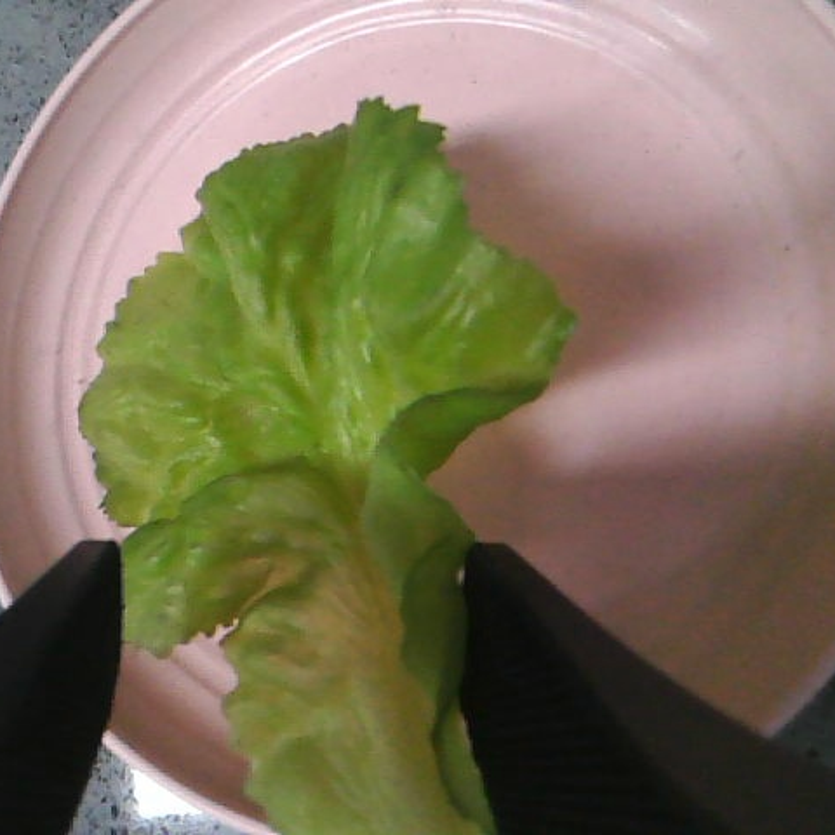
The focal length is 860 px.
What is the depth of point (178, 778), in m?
0.170
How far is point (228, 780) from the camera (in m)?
0.169
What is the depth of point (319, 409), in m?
0.142
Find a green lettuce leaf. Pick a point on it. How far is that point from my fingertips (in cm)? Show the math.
Where the fingertips would meet: at (297, 604), depth ≈ 12.0 cm
Green lettuce leaf: at (301, 360), depth ≈ 14.3 cm
Forward = object depth − fingertip depth = 14.3 − 12.0 = 2.3 cm
Right of the fingertips ≈ 0.1 cm
Down from the fingertips ≈ -3.5 cm
Straight-line distance = √(forward² + right² + down²) = √(2.3² + 0.1² + (-3.5)²) = 4.2 cm
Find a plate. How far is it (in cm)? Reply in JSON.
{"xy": [649, 146], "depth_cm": 17.2}
